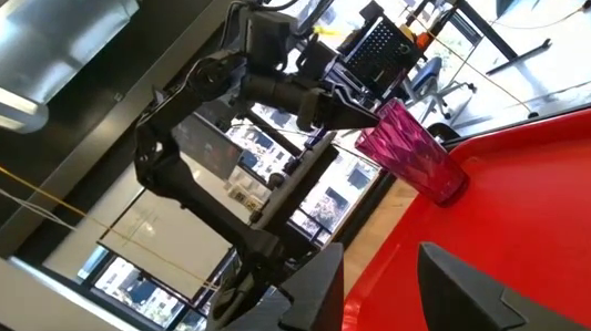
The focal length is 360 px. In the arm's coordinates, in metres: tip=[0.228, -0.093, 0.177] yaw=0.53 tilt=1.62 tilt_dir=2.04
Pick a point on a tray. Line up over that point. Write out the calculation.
Tray: at (566, 206)
Going straight down, the gripper lands: below the picture
Offset right in the picture ≈ 0.086 m
Offset up in the picture ≈ 0.221 m
Picture right, in the arm's axes = (cos(yaw), sin(yaw)) = (cos(0.53), sin(0.53)) = (0.863, 0.506)
Picture up, in the arm's axes = (-sin(yaw), cos(yaw)) = (-0.506, 0.863)
Move = offset right · picture right + offset up · picture up = 0.086 · (0.863, 0.506) + 0.221 · (-0.506, 0.863) = (-0.038, 0.234) m
Goal = tip + move = (0.228, -0.093) + (-0.038, 0.234) = (0.190, 0.141) m
Distance to move = √((-0.038)² + 0.234²) = 0.237 m
Lined up before the move (within 0.02 m)? 0.237 ≥ 0.02, so no
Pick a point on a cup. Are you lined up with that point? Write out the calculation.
Cup: at (411, 151)
Going straight down, the gripper lands: below the picture
Offset right in the picture ≈ 0.027 m
Offset up in the picture ≈ 0.382 m
Picture right, in the arm's axes = (cos(yaw), sin(yaw)) = (cos(0.53), sin(0.53)) = (0.863, 0.506)
Picture up, in the arm's axes = (-sin(yaw), cos(yaw)) = (-0.506, 0.863)
Move = offset right · picture right + offset up · picture up = 0.027 · (0.863, 0.506) + 0.382 · (-0.506, 0.863) = (-0.170, 0.343) m
Goal = tip + move = (0.228, -0.093) + (-0.170, 0.343) = (0.058, 0.250) m
Distance to move = √((-0.170)² + 0.343²) = 0.383 m
Lined up (within 0.02 m)? 0.383 ≥ 0.02, so no
